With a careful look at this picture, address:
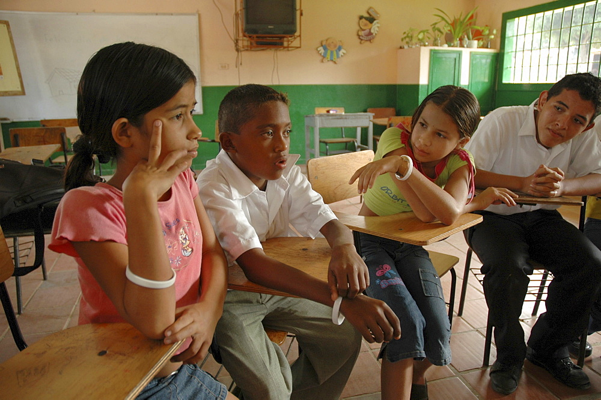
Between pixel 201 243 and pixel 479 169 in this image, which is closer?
pixel 201 243

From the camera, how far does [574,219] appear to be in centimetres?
384

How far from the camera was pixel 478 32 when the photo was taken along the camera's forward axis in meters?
7.07

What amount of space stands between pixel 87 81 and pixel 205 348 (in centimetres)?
61

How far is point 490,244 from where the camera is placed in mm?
1633

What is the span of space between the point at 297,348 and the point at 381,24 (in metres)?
6.43

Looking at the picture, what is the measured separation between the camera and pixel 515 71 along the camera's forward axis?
6637 mm

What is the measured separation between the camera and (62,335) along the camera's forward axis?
74 centimetres

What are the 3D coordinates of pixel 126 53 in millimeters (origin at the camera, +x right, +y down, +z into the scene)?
(-362, -306, 849)

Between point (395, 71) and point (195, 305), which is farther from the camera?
point (395, 71)

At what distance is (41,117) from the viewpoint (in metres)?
5.91

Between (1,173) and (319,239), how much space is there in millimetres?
1700

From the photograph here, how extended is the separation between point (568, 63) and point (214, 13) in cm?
519

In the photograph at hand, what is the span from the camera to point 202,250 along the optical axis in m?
1.09

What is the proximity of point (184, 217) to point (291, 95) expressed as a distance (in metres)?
6.14

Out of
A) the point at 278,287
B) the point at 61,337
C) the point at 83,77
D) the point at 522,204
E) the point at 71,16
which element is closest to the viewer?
the point at 61,337

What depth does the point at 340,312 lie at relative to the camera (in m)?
1.02

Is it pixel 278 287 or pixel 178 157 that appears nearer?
pixel 178 157

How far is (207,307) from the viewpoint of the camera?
91 centimetres

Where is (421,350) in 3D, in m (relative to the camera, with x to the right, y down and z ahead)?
(0.36, 0.45, 1.22)

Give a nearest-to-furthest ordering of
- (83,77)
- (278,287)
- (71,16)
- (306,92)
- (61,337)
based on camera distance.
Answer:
(61,337)
(83,77)
(278,287)
(71,16)
(306,92)

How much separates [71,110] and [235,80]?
2483 mm

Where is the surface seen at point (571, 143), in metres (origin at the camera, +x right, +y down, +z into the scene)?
(1.22, -0.26, 1.84)
